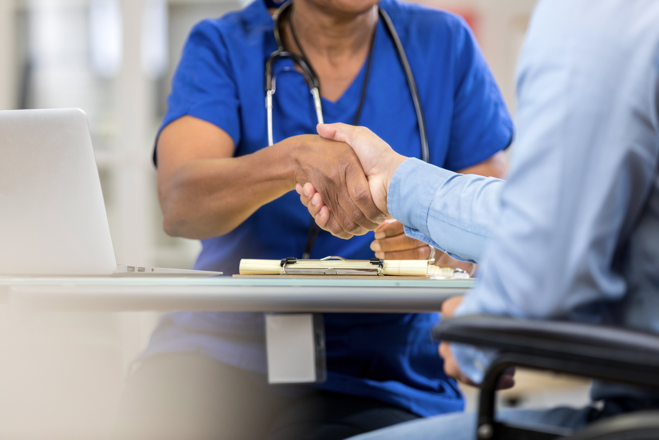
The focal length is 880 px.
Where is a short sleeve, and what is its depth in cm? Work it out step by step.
Position in the image: (474, 107)
Opposite edges: (462, 20), (478, 162)
Size in the image = sqrt((478 - 462)**2 + (162 - 20)**2) = 143 px
Physical size ~ 20.2 cm
Depth = focal length * physical size / size in the image = 880 * 20.2 / 143 = 124.3 cm
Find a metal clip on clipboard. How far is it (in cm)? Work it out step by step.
Position in the image: (331, 267)
Opposite edges: (281, 264), (382, 266)
Size in the image = sqrt((382 - 281)**2 + (266 - 264)**2) = 101 px
Physical size ~ 10.2 cm
Depth = focal length * physical size / size in the image = 880 * 10.2 / 101 = 88.9 cm
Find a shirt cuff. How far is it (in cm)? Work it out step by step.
Position in the image: (414, 192)
Opposite edges: (404, 224), (424, 162)
Size in the image = sqrt((424 - 404)**2 + (224 - 162)**2) = 65 px
Physical size ~ 6.4 cm
Depth = focal length * physical size / size in the image = 880 * 6.4 / 65 = 86.6 cm
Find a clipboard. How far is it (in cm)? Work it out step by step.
Position in the image: (347, 268)
Opposite edges: (240, 266), (467, 274)
Size in the image = sqrt((467 - 240)**2 + (274 - 266)**2) = 227 px
Physical size ~ 23.0 cm
Depth = focal length * physical size / size in the image = 880 * 23.0 / 227 = 89.2 cm
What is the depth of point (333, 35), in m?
1.23
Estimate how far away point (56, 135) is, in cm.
85.6
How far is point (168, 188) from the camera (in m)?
1.15
